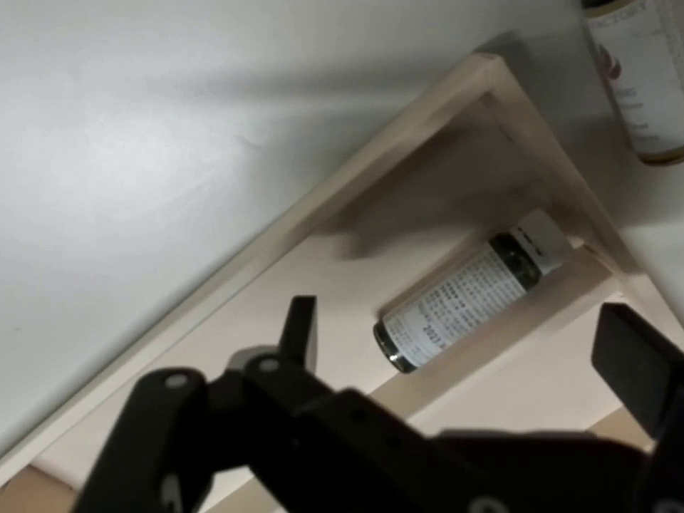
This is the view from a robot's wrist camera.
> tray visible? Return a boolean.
True
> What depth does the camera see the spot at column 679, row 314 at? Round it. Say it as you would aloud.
Twenty-two centimetres
